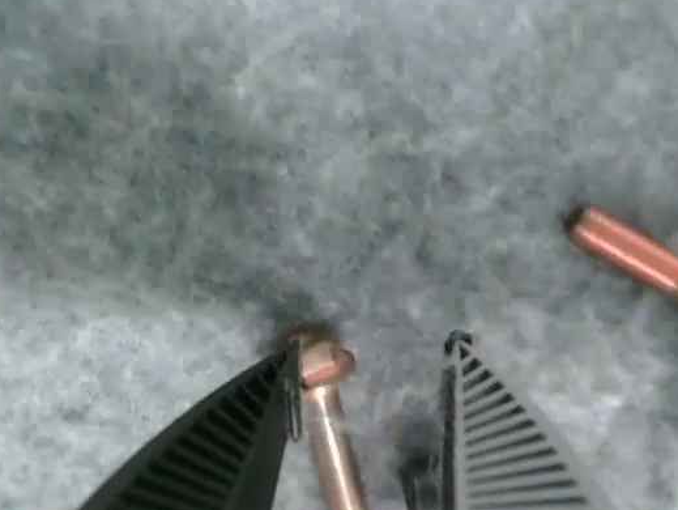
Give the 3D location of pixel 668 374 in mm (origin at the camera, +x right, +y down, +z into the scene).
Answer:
(78, 28, 142)

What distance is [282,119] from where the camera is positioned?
4.98 inches

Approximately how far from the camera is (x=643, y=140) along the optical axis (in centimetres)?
13.4

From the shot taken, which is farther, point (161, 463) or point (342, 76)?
point (342, 76)

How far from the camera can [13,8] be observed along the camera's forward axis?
11.9cm

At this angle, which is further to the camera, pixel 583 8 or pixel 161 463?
pixel 583 8

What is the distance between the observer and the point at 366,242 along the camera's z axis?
13.2cm

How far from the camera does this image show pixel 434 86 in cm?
12.9

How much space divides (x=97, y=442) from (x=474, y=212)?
0.101m

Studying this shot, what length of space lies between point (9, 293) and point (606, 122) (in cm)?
13.5

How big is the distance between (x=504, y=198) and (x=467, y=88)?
25mm

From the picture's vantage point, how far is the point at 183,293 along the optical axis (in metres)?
0.130

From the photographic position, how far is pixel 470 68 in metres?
0.129

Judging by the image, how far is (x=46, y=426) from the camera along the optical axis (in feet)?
0.431

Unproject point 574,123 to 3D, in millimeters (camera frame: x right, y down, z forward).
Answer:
(51, -28, 132)

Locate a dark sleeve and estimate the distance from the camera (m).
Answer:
(422, 500), 0.137 m

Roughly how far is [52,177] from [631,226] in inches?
5.01

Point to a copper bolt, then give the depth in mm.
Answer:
(332, 460), 133 mm
